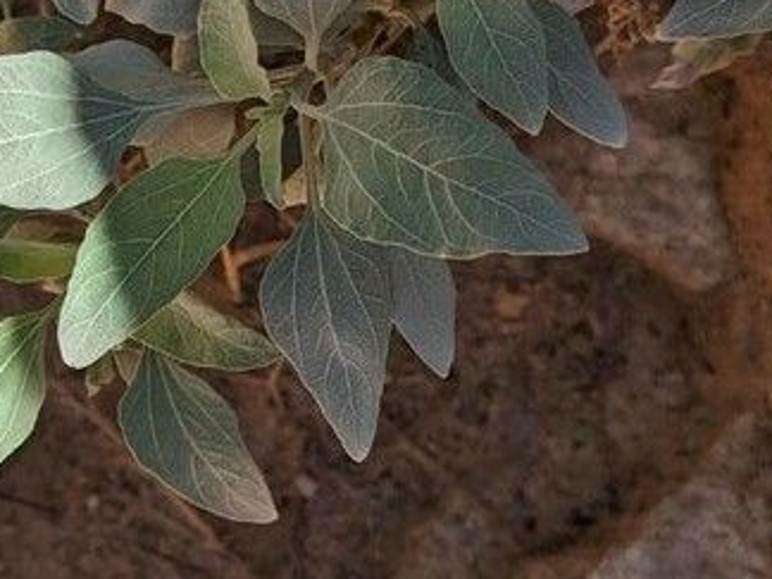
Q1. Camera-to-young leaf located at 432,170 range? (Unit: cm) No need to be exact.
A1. ~38 cm

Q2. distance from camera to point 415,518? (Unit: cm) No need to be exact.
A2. ~53 cm

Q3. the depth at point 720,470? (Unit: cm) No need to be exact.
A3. ~50 cm

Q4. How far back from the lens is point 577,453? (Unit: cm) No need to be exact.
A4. ~52 cm

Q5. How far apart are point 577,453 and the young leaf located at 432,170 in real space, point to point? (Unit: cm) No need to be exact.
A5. ~15 cm

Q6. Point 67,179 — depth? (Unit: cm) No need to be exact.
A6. ~40 cm

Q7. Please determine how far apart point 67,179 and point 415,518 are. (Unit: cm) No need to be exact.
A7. ~16 cm

